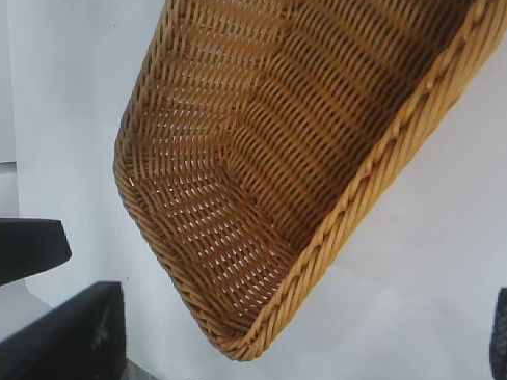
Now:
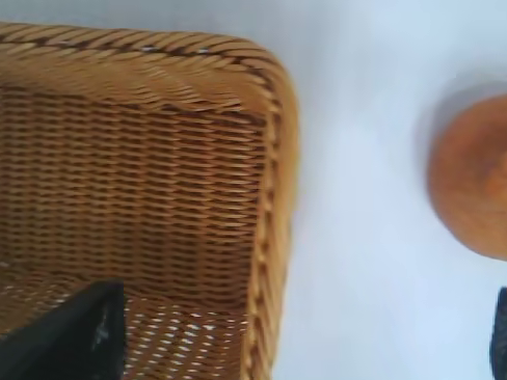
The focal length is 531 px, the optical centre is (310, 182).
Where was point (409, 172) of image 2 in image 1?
out of view
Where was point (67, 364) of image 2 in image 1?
on the gripper
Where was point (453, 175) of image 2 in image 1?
out of view
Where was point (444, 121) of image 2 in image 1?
out of view
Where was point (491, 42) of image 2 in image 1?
out of view
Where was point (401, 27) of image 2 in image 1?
out of view
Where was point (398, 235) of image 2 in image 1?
out of view
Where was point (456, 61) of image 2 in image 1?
out of view
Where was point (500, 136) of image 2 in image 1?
out of view
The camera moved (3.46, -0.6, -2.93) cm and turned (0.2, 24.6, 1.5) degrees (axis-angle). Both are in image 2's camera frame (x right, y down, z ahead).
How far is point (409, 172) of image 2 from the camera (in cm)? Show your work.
Same point in image 1: out of view, so can't triangulate
Depth ≈ 30.1 cm
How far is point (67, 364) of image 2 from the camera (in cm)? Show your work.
Same point in image 1: it moves with the camera, so can't triangulate
Depth ≈ 9.5 cm
